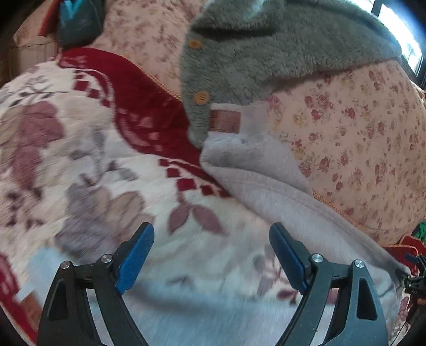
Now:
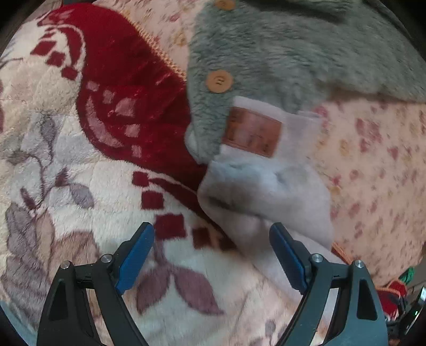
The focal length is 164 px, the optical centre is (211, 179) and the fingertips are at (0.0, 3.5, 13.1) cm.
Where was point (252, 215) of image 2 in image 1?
[234, 167]
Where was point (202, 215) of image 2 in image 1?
[206, 178]
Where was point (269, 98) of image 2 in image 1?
[231, 100]
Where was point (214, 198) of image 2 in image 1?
[209, 160]
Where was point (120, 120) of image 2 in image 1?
[145, 130]
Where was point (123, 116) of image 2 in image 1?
[146, 128]
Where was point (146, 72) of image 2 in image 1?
[156, 99]
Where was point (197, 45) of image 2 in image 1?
[184, 77]
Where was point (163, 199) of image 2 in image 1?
[180, 171]
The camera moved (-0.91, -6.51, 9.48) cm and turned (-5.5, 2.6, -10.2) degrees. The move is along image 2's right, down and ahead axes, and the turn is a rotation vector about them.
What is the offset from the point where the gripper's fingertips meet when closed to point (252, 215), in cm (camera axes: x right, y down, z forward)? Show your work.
In image 1: (234, 167)
Lens distortion: small
Corrected for the turn = (234, 167) rotated by (5.5, -2.6, 10.2) degrees = (230, 155)
Parallax in y = 155 - 215 = -60 px
Pixels from centre = 155 - 179 = -24 px
Depth = (focal length * move down - pixels from centre * move ahead) / parallax = (164 * (-6.51) - (-24) * 9.48) / (-60) = (-1067.64 - (-227.52)) / (-60) = -840.12 / (-60) = 14.0 cm
Right of the camera ~ 3.6 cm
Down from the camera ~ 3.2 cm
From the fingertips = (right, down, depth) - fingertips = (3.6, 3.2, 14.0) - (0.0, 3.5, 13.1) = (3.6, -0.3, 0.9) cm
Between the fingers? maybe
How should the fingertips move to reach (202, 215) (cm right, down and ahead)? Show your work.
In image 1: (206, 178)
Lens distortion: small
Corrected for the turn = (206, 178) rotated by (5.5, -2.6, 10.2) degrees = (200, 161)
Parallax in y = 161 - 215 = -54 px
Pixels from centre = 161 - 179 = -18 px
Depth = (focal length * move down - pixels from centre * move ahead) / parallax = (164 * (-6.51) - (-18) * 9.48) / (-54) = (-1067.64 - (-170.64)) / (-54) = -897 / (-54) = 16.6 cm
Right of the camera ~ -0.9 cm
Down from the camera ~ 3.8 cm
From the fingertips = (right, down, depth) - fingertips = (-0.9, 3.8, 16.6) - (0.0, 3.5, 13.1) = (-0.9, 0.3, 3.5) cm
Between the fingers? no
